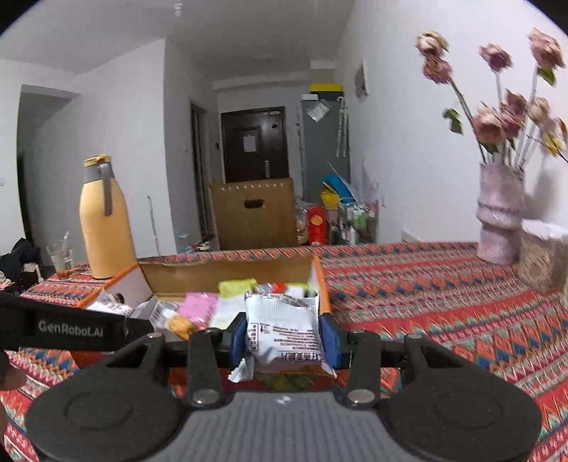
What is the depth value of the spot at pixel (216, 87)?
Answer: 154.5 in from the camera.
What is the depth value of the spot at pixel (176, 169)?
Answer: 111.1 in from the camera.
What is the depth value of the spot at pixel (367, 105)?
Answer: 74.8 in from the camera.
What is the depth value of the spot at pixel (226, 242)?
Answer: 46.8 in from the camera.
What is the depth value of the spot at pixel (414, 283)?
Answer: 17.6 in from the camera.
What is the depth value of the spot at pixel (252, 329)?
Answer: 4.8 in from the camera.
